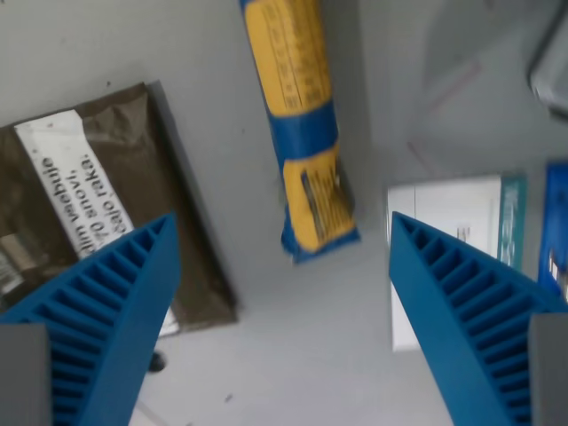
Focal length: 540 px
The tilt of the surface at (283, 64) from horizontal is 19°.
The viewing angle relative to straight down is 23°.
